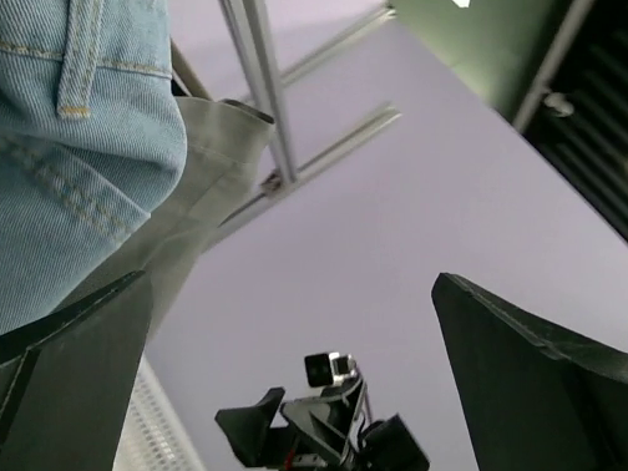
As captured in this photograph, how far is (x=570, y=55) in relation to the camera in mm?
2554

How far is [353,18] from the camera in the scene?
1.067 meters

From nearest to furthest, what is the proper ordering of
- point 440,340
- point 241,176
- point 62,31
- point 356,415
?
point 62,31 < point 241,176 < point 356,415 < point 440,340

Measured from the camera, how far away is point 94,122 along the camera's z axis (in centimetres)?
17.7

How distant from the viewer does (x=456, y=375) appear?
133 millimetres

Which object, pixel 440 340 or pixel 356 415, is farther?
pixel 440 340

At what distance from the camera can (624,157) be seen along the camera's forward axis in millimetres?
2497

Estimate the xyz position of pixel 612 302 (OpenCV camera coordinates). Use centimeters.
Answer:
(53.0, 11.8, 87.4)

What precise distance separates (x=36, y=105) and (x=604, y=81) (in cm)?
284.9

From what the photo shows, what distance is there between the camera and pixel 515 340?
0.097 metres

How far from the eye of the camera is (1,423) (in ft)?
0.242

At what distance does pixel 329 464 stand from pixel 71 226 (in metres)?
0.412

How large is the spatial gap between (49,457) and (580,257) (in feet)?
3.194

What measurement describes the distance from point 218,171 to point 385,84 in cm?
77.1

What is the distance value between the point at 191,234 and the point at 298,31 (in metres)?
0.751

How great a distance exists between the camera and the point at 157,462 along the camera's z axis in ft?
2.489

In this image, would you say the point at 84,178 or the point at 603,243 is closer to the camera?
the point at 84,178

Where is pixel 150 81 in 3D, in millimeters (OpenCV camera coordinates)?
(-65, -61, 188)

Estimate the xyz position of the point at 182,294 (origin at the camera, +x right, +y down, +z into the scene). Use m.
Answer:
(-0.267, 0.120, 0.985)

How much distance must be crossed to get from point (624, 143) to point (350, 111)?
207.7cm

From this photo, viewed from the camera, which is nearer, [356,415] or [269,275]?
[356,415]

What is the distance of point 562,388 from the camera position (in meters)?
0.081

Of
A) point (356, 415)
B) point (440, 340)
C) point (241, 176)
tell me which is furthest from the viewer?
point (440, 340)
